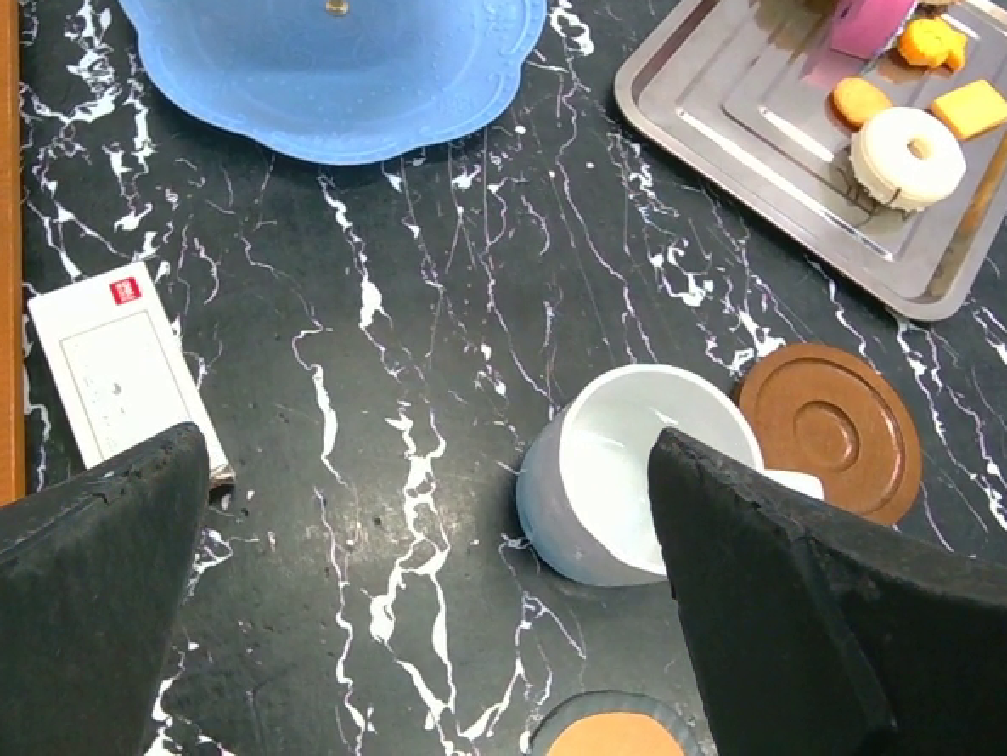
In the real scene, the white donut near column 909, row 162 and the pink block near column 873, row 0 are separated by 12.9 cm, point to point.
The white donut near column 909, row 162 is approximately 6.6 cm in width.
